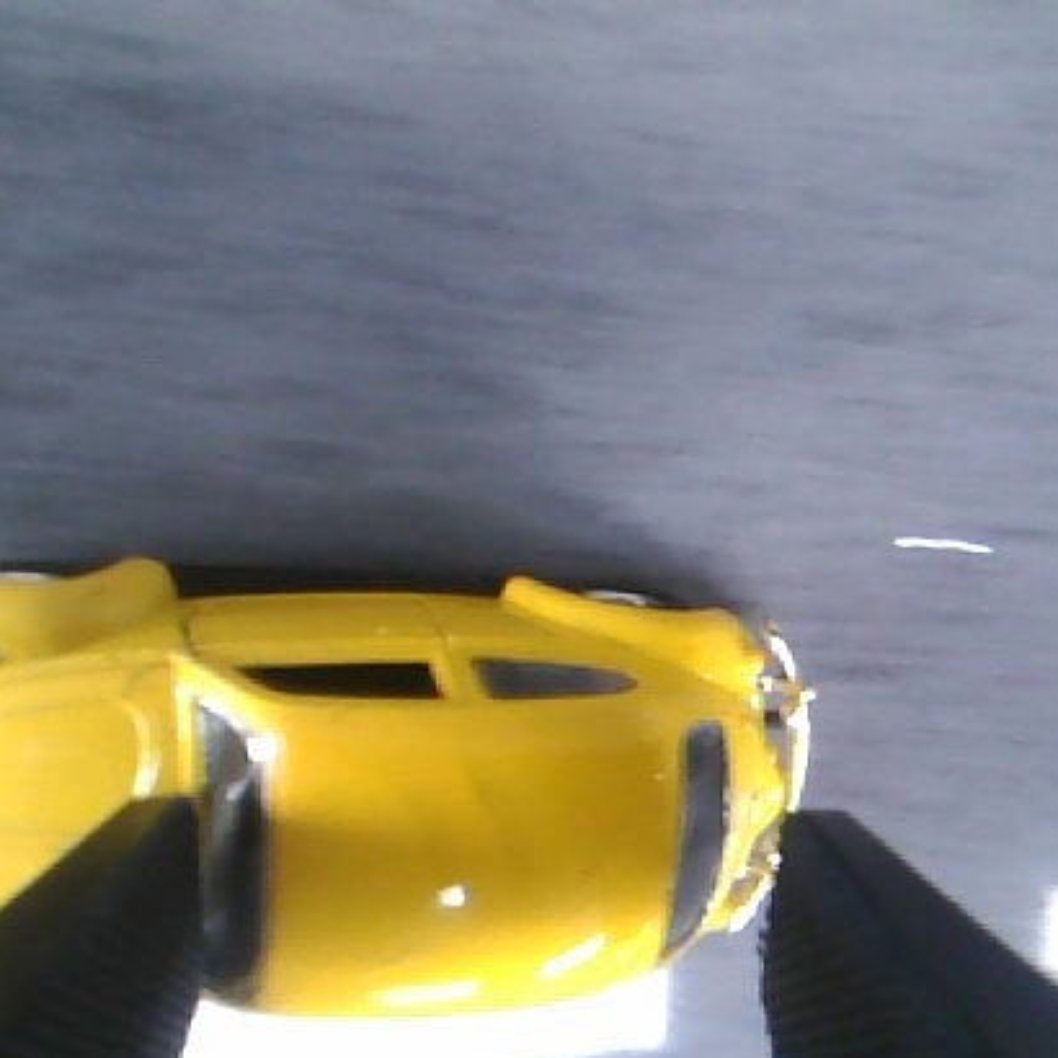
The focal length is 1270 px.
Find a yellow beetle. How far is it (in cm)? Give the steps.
Position in the image: (478, 801)
Edge pixels: (288, 1010), (308, 592)
Size in pixels = sqrt((308 - 288)^2 + (1010 - 592)^2) = 418 px
Real size ≈ 3.9 cm
Distance = focal length * real size / size in pixels = 1270 * 3.9 / 418 = 11.8 cm
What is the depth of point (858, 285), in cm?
14.9
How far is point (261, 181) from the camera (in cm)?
12.6
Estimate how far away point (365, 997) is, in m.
0.113
